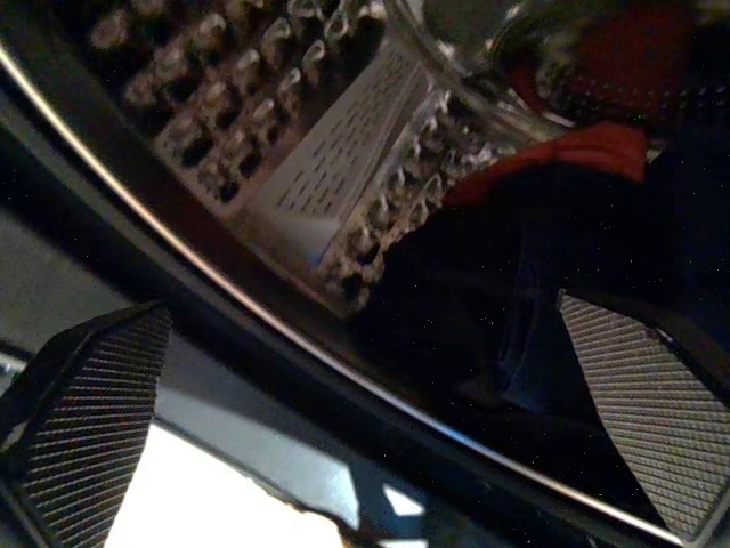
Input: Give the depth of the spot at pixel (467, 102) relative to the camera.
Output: 0.417 m
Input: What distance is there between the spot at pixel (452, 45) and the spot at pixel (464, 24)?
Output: 0.021 m
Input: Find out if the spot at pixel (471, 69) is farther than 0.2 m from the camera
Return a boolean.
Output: True
